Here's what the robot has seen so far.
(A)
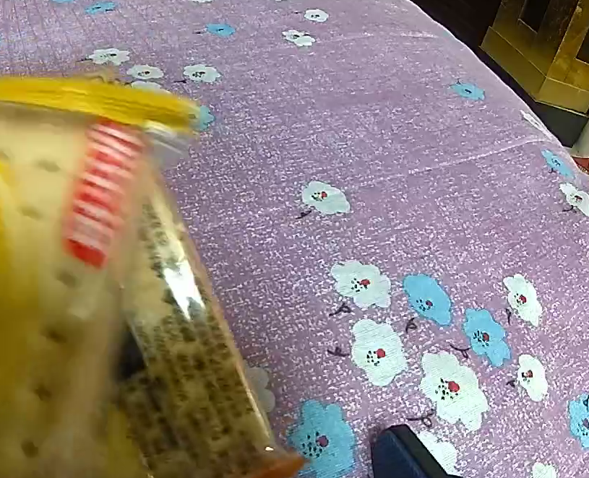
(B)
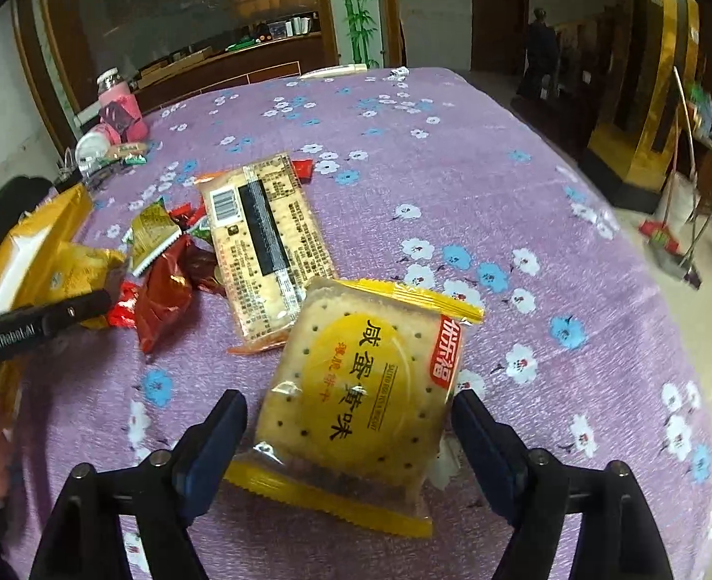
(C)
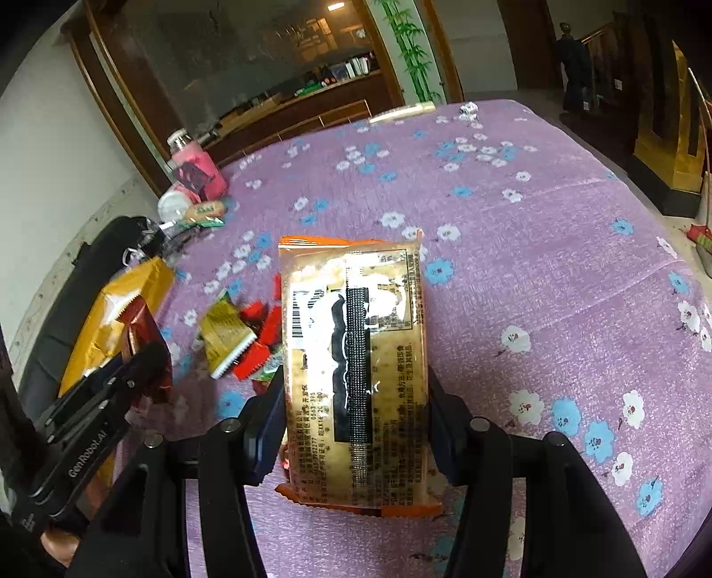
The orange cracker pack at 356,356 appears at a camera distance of ten centimetres.
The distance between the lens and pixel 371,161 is thirty-five centimetres.
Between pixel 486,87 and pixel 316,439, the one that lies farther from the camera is pixel 486,87.
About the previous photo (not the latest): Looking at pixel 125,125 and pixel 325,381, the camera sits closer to pixel 325,381.
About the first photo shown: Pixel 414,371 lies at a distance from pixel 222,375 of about seven centimetres.
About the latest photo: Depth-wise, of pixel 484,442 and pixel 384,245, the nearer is pixel 484,442.
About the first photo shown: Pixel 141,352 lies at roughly nine centimetres from the camera.
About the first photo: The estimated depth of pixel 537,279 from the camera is seventeen centimetres.
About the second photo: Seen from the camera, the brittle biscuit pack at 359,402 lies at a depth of eleven centimetres.
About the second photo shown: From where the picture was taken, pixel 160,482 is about five centimetres away.
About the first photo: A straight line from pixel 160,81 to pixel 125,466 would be eighteen centimetres long.
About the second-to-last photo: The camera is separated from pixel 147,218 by twenty centimetres.
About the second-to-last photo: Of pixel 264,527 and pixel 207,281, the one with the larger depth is pixel 207,281.
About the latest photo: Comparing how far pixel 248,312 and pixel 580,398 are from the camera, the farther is pixel 248,312.
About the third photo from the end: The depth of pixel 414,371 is thirteen centimetres.
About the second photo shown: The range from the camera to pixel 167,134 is forty-three centimetres.
